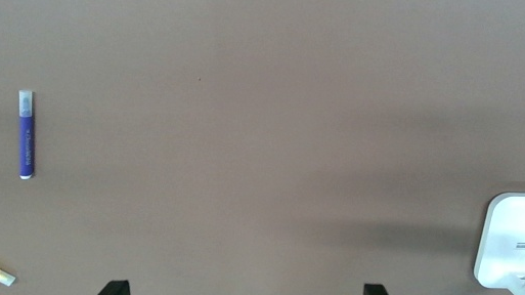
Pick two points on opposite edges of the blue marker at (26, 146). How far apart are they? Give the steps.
True size ~ 12.9 cm
Edges: (26, 90), (26, 178)
Size in the image = 178 - 90 = 88 px
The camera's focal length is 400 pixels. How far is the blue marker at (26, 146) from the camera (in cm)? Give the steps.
Depth = focal length * true size / size in the image = 400 * 12.9 / 88 = 58.6 cm
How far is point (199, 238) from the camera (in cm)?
61.9
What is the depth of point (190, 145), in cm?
57.4
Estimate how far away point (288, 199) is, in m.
0.60
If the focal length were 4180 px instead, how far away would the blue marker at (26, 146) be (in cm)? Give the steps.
Depth = focal length * true size / size in the image = 4180 * 12.9 / 88 = 612.8 cm
